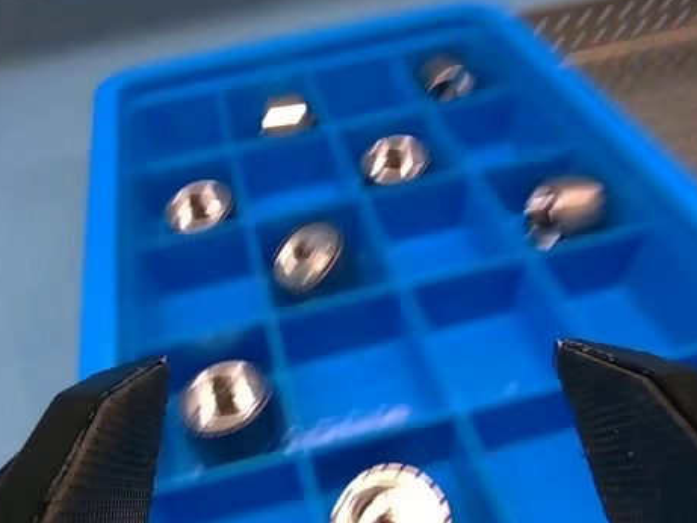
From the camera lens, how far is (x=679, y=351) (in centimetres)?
20.4

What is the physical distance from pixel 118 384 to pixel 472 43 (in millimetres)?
307

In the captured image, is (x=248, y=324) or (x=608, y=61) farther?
(x=608, y=61)

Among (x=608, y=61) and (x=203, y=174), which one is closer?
(x=203, y=174)

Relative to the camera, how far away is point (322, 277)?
9.92 inches

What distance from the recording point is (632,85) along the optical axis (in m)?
0.374

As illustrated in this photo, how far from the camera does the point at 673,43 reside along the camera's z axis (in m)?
0.412

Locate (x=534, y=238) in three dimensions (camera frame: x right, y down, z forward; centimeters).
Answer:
(8.0, -1.0, 26.4)

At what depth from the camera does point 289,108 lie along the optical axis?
1.024 ft

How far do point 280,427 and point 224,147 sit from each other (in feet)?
0.489

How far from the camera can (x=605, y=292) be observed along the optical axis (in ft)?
0.850

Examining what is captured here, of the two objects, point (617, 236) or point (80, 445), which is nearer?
point (80, 445)

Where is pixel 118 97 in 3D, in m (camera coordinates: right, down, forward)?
(-0.117, -0.083, 0.298)

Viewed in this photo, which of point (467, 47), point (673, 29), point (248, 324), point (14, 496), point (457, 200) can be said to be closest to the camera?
point (14, 496)

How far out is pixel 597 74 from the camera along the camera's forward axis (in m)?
0.380

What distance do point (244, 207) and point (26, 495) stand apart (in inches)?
9.26

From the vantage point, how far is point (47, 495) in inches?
2.37

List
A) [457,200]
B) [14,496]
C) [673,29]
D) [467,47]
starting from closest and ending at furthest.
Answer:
[14,496], [457,200], [467,47], [673,29]

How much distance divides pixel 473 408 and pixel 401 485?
0.036 meters

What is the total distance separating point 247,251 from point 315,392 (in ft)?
0.235

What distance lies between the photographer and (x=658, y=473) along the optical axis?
0.253 ft

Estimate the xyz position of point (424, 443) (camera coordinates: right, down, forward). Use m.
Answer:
(0.026, 0.063, 0.203)

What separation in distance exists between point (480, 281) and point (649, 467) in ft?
0.550
